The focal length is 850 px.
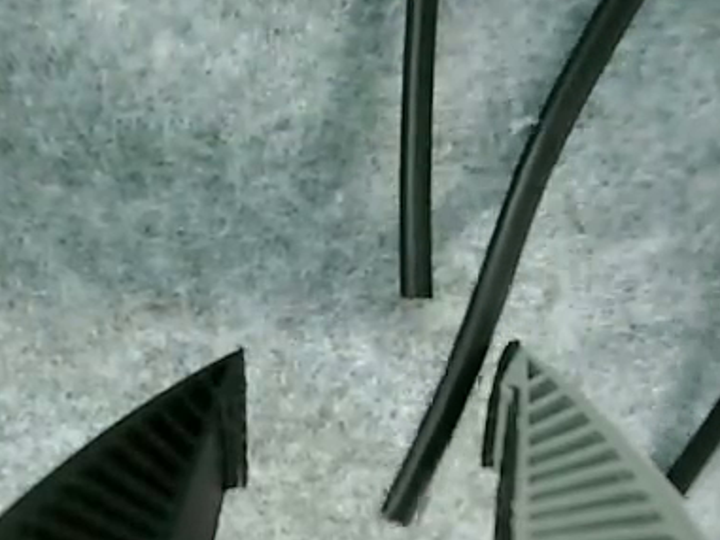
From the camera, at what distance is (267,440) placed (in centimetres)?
14.4

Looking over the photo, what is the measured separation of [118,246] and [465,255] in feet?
0.178

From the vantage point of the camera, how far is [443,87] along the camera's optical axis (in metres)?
0.126

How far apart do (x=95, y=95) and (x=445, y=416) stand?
73 mm

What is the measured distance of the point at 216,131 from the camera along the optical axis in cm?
12.6

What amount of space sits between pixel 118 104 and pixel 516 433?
0.239ft

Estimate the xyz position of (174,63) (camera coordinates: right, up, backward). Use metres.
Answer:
(-0.027, 0.030, -0.122)

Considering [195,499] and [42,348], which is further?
[42,348]

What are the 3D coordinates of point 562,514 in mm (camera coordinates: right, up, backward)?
(20, -25, -89)

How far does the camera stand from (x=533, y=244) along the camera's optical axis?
5.28 inches

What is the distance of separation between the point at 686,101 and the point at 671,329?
3.6cm

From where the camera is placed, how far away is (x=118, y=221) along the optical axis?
13.0 cm

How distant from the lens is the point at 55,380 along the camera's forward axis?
0.456 ft

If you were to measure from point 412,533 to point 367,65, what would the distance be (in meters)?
0.081

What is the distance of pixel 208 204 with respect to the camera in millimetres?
130

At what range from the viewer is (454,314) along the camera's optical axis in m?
0.137

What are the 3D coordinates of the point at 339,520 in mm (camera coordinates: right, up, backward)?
(-4, -43, -149)

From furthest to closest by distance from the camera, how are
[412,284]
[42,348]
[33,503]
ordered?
1. [42,348]
2. [412,284]
3. [33,503]

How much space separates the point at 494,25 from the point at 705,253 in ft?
0.159

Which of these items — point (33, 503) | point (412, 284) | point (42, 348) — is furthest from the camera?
point (42, 348)

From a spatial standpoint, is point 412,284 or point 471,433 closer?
point 412,284

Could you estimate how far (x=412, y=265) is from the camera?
0.381 ft
